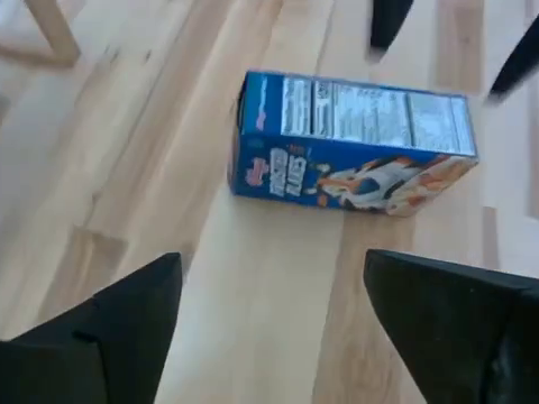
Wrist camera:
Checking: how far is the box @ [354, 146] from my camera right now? Approximately 7.2 inches.
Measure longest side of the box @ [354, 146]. Approximately 4.9 inches.
